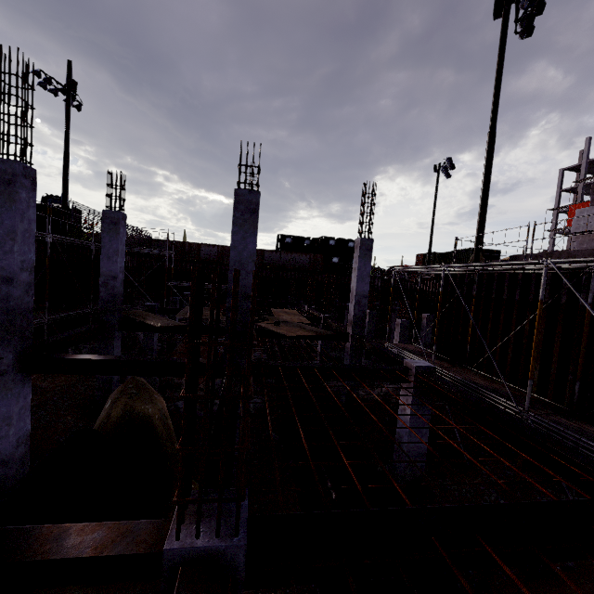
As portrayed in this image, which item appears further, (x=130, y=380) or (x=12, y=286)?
(x=130, y=380)

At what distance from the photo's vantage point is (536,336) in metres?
7.57

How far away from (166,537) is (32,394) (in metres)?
13.9

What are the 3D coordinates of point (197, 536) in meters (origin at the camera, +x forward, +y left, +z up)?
(2.26, 0.76, -1.83)

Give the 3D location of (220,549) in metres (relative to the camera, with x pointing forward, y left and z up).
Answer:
(2.23, 0.58, -1.90)

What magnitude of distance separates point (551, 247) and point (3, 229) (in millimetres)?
75453

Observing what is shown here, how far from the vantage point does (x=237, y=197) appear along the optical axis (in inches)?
270

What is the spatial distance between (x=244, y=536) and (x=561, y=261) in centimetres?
871

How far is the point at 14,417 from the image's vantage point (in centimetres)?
656

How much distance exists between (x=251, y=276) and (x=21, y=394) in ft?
19.1

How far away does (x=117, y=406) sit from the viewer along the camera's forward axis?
8.16 m

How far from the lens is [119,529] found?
2.47 metres

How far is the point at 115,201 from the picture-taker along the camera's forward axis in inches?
436

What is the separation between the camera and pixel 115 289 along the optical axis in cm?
1121

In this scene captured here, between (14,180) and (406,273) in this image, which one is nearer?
(14,180)

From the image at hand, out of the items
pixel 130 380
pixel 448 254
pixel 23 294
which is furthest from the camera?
pixel 448 254

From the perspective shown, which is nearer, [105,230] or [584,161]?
[105,230]

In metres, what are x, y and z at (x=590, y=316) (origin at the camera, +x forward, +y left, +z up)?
(7.95, -7.86, -0.53)

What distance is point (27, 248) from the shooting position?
21.6 feet

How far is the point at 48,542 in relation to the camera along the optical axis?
7.55 ft

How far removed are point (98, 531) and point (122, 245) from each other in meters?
11.1

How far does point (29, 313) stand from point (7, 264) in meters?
1.20

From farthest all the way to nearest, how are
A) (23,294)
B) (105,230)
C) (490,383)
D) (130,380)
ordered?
(105,230), (490,383), (130,380), (23,294)
